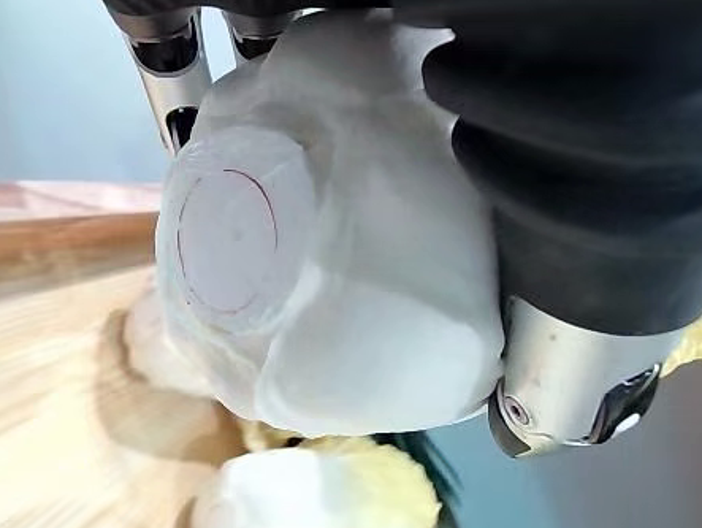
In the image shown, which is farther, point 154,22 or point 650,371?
point 154,22

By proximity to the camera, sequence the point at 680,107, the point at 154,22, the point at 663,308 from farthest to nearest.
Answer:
the point at 154,22 → the point at 663,308 → the point at 680,107

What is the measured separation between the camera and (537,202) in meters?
0.06

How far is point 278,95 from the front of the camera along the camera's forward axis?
0.295ft

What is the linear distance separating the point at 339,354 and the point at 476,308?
24 mm

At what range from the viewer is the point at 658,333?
0.07 meters

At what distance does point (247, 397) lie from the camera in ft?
0.30

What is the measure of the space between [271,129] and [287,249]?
0.02 metres

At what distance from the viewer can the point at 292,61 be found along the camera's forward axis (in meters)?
0.09

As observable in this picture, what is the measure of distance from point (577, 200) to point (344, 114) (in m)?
0.04

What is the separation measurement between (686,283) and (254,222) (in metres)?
0.07

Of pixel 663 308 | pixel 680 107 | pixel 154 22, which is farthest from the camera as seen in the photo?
pixel 154 22

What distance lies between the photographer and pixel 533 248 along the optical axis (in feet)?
0.24

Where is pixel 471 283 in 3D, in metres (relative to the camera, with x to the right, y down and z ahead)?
(0.020, 0.003, 0.081)

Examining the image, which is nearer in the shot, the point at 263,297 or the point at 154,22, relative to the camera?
the point at 263,297

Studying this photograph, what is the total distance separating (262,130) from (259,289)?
2.8 centimetres

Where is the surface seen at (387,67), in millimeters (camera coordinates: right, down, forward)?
(6, -34, 84)

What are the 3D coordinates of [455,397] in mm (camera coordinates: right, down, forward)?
(19, 24, 87)

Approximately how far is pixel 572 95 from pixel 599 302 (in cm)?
3.4

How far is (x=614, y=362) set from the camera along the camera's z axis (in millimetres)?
79

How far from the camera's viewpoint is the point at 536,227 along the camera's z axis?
6.8cm

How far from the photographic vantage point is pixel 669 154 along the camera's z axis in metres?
0.05

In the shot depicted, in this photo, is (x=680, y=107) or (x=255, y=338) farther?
(x=255, y=338)
